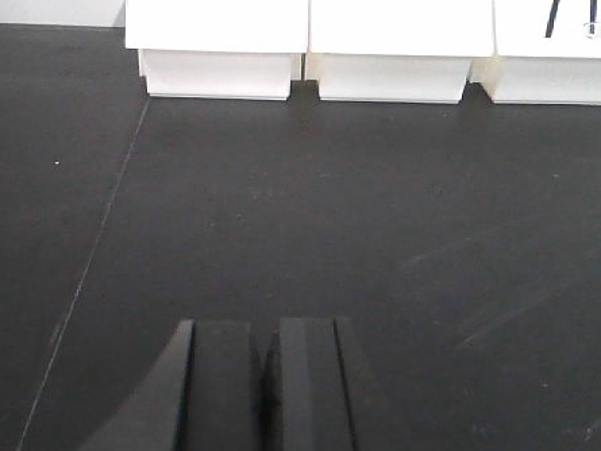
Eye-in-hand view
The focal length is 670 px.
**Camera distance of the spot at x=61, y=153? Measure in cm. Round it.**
Around 50 centimeters.

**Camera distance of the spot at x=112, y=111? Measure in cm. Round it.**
Around 57 centimeters.

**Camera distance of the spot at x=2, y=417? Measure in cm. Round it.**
Around 29 centimeters.

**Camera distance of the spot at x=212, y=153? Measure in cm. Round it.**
Around 51 centimeters.

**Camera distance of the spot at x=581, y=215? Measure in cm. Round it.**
Around 46 centimeters.

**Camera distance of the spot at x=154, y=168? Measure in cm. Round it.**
Around 49 centimeters.

